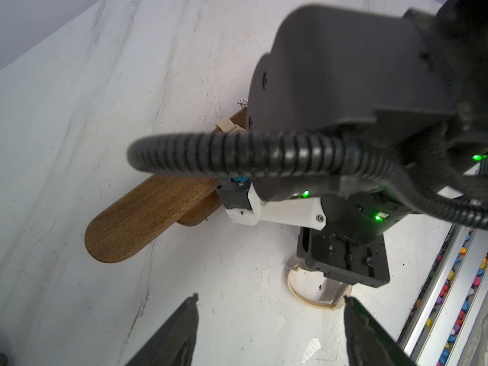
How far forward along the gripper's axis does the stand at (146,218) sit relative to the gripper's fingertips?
approx. 11.5 cm
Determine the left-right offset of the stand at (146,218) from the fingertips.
left by 12.7 cm
